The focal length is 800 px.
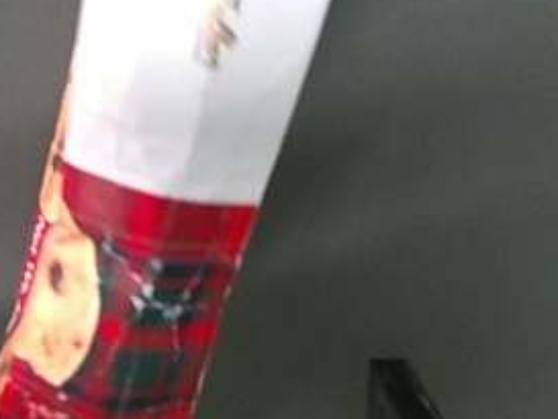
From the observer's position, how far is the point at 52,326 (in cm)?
14.3

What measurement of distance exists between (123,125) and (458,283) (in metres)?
0.139

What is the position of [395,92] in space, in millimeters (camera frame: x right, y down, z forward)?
(31, -31, 214)

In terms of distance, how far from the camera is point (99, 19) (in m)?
0.125

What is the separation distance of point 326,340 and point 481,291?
47mm

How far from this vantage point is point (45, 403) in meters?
0.146

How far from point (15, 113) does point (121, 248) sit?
86 millimetres

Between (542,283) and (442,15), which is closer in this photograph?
(442,15)

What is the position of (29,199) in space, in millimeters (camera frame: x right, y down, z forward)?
(-67, -3, 209)

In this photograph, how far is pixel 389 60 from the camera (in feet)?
0.692

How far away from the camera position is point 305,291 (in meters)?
0.232

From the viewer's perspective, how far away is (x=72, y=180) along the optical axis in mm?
134

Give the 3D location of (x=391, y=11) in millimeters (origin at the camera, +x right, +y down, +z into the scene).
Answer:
(29, -52, 206)

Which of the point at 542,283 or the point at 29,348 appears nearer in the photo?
the point at 29,348

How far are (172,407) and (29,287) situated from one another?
0.114 feet

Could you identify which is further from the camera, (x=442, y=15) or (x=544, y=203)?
(x=544, y=203)

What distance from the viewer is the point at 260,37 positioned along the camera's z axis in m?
0.121

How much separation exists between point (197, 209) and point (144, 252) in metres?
0.012

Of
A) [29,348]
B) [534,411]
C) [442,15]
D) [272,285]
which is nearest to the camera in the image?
[29,348]

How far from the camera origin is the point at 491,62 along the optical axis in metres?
0.215

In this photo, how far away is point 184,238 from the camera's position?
0.132 meters

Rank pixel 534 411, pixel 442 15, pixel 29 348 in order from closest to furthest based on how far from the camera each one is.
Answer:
pixel 29 348
pixel 442 15
pixel 534 411

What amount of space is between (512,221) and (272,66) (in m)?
0.130
